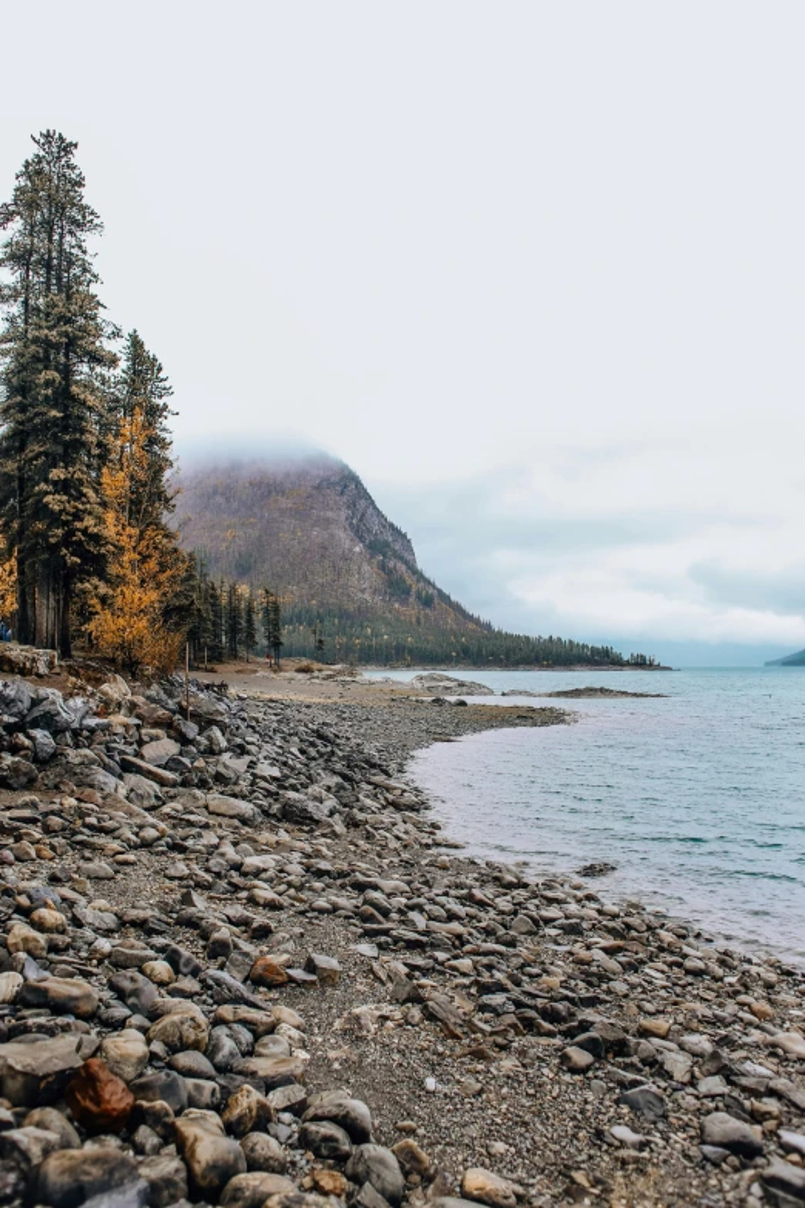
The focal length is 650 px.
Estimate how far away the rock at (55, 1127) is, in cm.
329.7
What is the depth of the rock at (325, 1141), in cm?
384.1
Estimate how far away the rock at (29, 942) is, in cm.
527.0
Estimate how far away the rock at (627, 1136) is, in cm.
434.8
